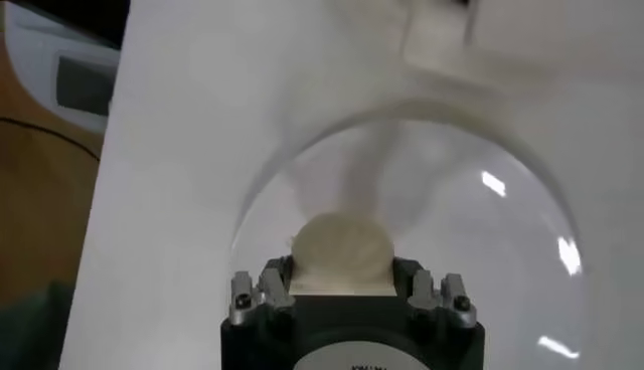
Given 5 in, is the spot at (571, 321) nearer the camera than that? No
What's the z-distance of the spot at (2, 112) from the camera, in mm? 1008 mm
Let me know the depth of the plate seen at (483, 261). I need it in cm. 30.1 cm
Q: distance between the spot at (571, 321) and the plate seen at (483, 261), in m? 0.091 m
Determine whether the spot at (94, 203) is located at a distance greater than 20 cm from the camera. Yes
